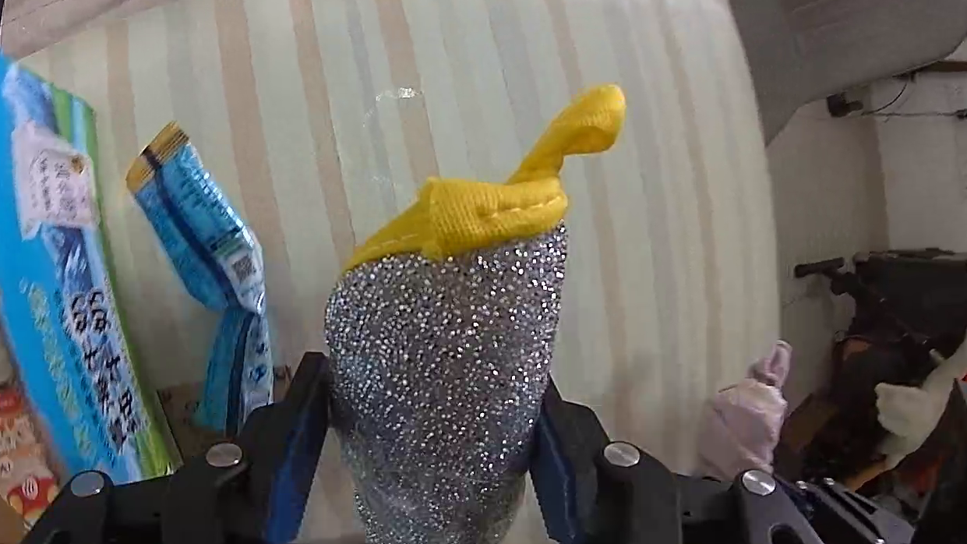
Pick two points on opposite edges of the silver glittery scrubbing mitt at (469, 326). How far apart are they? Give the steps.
True size ≈ 4.4 cm
Edge pixels: (333, 290), (552, 348)
Size in the image = sqrt((552 - 333)^2 + (348 - 290)^2) = 227 px
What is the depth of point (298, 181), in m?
0.223
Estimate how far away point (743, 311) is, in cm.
28.9
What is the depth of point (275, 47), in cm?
21.7
